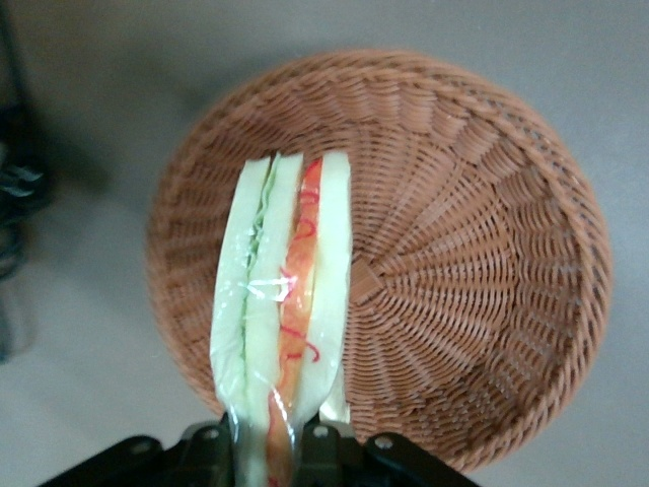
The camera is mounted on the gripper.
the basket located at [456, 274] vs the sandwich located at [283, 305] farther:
the basket
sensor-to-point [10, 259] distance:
35.9 cm
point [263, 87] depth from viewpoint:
22.5 cm
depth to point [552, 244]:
23.2 cm
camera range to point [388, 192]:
26.7 cm
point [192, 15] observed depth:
27.2 cm
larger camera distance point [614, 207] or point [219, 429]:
point [614, 207]
